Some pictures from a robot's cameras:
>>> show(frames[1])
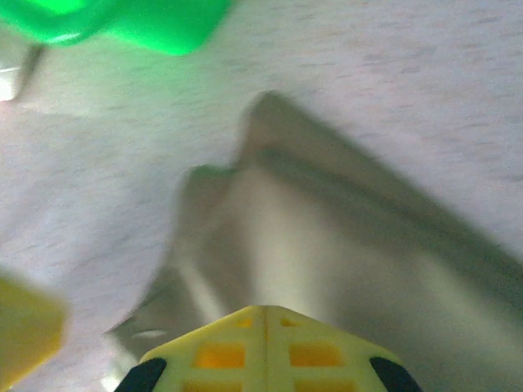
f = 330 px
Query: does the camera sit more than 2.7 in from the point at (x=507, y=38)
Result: Yep
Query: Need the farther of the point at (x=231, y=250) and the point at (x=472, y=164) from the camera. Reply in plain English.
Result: The farther one is the point at (x=231, y=250).
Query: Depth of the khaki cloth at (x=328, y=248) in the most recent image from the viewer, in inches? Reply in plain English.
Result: It's roughly 6.7 in from the lens.
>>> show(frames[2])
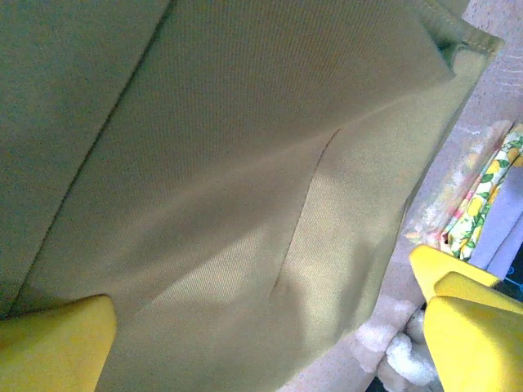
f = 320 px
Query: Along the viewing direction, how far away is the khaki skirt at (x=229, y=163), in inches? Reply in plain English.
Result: The depth is 3.3 in.
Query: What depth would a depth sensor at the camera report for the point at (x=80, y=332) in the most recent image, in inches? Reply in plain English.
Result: Looks like 3.1 in.
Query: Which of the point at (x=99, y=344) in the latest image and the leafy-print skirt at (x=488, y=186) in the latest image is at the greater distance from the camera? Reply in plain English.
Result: Probably the leafy-print skirt at (x=488, y=186) in the latest image.
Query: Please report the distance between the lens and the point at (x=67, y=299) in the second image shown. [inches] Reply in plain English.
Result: Maybe 3.1 in.
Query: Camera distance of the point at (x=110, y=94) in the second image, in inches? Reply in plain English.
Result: 2.5 in.
